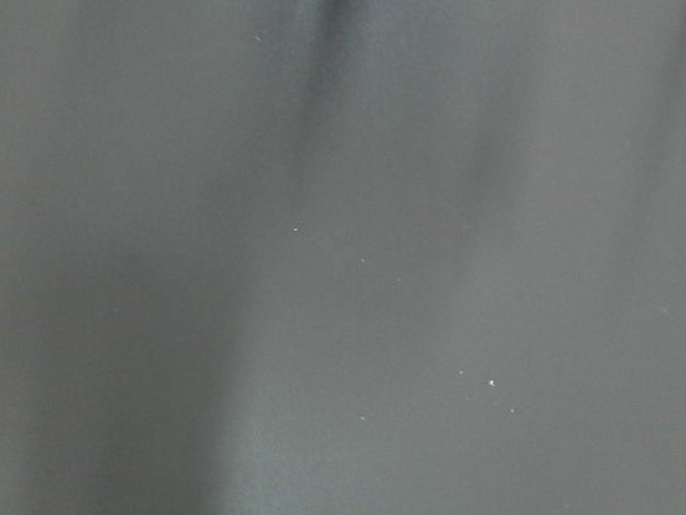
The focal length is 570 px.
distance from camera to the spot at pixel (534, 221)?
31.5 centimetres

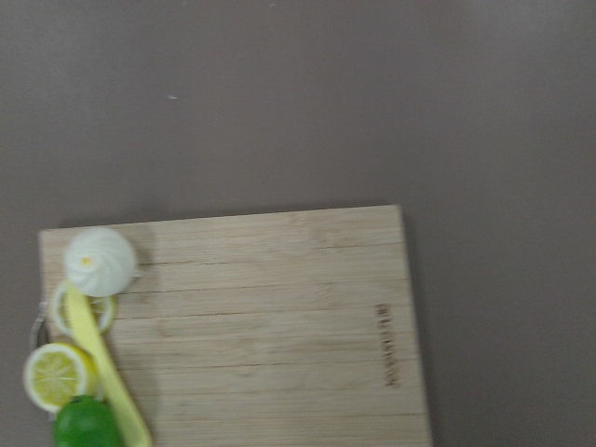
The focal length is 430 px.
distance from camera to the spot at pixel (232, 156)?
40.9 centimetres

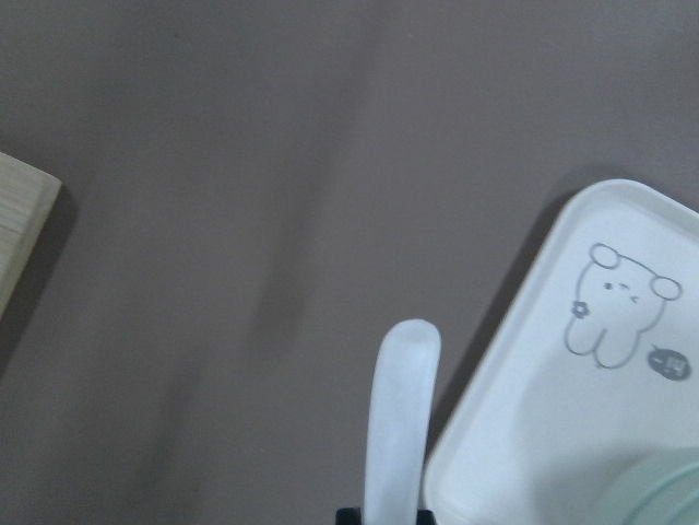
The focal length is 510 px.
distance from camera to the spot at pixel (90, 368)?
28.4 centimetres

